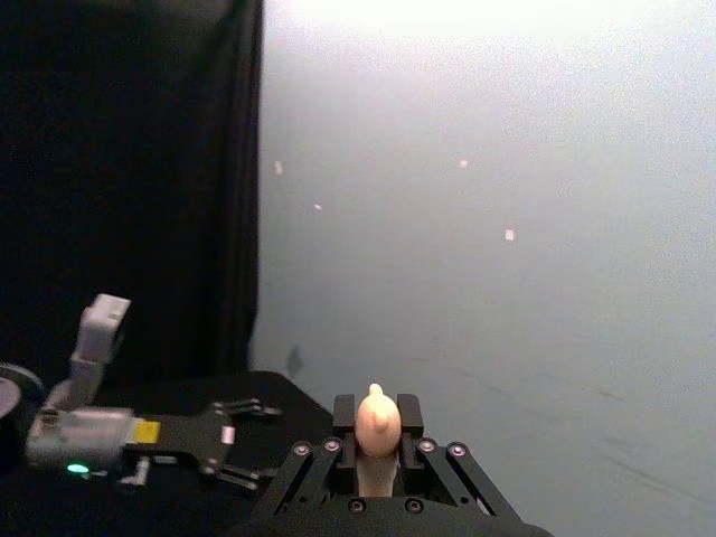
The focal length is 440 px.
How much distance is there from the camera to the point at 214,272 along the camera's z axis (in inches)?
41.81

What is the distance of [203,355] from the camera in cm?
108.1

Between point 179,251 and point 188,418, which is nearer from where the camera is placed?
point 188,418

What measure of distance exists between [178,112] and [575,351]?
912 mm

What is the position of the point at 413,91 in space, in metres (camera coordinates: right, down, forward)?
(0.082, -0.255, 0.629)

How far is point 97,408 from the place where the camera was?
0.414 metres

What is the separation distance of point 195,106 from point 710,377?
1008mm

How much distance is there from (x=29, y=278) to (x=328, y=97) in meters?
0.683

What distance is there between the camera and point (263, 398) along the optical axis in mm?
848

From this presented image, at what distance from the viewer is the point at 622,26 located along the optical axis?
40.1 cm

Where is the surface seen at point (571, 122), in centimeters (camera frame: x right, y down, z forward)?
(21.8, -14.8, 44.2)

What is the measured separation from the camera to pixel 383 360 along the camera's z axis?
0.688 metres

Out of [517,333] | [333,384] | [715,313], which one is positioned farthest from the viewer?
[333,384]

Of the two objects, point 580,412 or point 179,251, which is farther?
point 179,251

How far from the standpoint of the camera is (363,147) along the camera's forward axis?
0.729m

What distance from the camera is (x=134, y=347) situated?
988mm

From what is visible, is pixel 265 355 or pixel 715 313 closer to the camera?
pixel 715 313

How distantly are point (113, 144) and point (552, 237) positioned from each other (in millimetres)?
864

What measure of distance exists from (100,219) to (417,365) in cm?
72.4

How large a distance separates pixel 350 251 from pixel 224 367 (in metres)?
0.519

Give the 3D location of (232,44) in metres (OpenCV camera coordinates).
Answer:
(-0.284, -0.517, 1.005)

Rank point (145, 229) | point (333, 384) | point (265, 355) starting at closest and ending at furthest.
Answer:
point (333, 384), point (145, 229), point (265, 355)

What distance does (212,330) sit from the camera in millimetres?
1072
